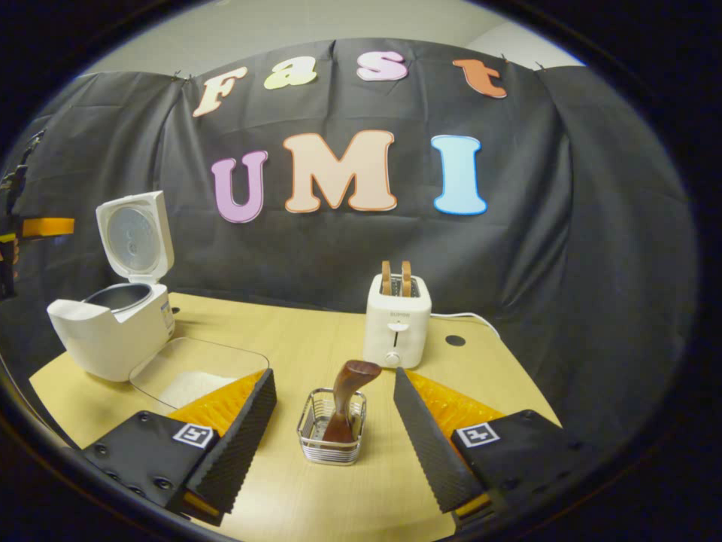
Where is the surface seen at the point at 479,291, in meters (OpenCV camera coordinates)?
(0.352, 0.067, 0.655)

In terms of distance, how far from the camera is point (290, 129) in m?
0.566

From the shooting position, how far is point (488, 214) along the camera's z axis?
23.01 inches

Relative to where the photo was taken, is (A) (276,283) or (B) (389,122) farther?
(A) (276,283)

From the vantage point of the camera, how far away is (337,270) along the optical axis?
693 mm

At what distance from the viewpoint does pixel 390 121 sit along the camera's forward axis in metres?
0.537

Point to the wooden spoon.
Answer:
(343, 403)

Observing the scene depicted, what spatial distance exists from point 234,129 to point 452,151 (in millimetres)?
658

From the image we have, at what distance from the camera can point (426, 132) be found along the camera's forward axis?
0.537m

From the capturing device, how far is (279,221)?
2.168 ft

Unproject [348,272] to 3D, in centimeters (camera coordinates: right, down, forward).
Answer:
(-3.5, 0.6, 69.2)

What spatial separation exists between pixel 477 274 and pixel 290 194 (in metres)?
0.588

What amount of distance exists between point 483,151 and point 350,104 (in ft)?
1.296

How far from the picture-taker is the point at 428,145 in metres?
0.548

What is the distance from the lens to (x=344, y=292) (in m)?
0.712

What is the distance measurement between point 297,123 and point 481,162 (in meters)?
0.527
